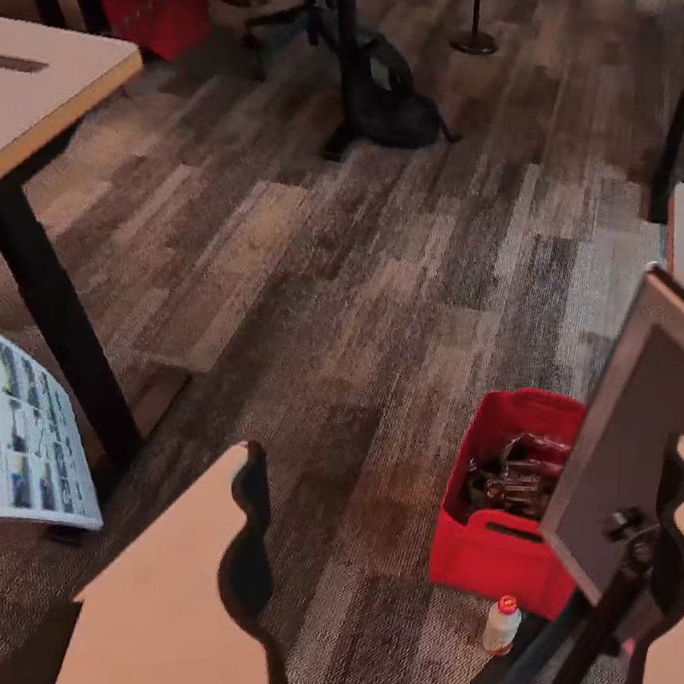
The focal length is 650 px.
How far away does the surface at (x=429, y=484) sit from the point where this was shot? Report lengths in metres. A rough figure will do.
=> approx. 1.59 metres
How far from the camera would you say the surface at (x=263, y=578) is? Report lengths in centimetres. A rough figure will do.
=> approx. 10 centimetres
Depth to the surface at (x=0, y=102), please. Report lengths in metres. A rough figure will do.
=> approx. 1.27 metres
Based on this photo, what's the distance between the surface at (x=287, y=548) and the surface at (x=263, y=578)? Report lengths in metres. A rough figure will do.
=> approx. 1.45 metres
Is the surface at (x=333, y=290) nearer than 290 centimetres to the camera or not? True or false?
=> true
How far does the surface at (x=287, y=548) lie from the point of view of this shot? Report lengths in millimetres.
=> approx. 1478 millimetres
